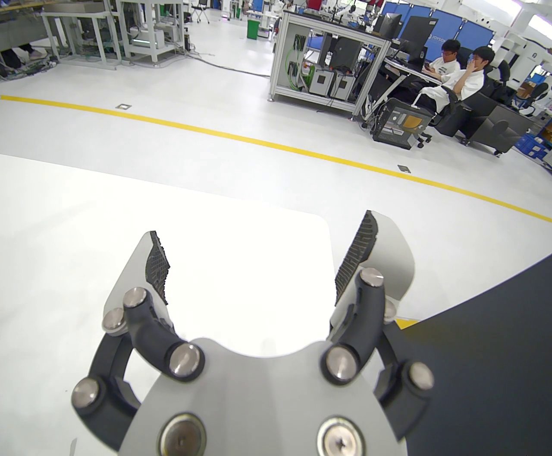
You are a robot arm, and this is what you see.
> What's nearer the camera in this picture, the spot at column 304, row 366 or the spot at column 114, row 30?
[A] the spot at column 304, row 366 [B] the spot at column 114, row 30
A
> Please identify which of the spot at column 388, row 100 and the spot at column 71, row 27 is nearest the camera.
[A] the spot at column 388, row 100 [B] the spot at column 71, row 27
A
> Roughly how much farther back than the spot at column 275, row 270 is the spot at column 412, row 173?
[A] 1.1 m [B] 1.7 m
B
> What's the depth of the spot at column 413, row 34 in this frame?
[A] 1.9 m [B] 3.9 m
A
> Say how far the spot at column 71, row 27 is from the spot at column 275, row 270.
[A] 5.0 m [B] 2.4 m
A
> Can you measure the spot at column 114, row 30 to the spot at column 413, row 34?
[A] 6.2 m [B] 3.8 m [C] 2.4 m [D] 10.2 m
B
